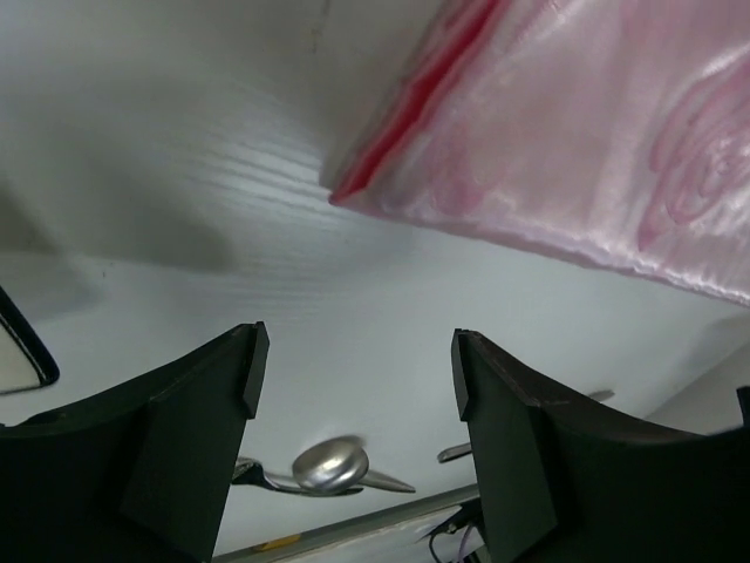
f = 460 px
To reach the shiny pink satin cloth seen at x=571, y=129 from the image centre, should the gripper move away from or towards the image's right edge?
towards
Would it be wrong to say the part of the shiny pink satin cloth seen at x=571, y=129 is in the right half of the picture?
no
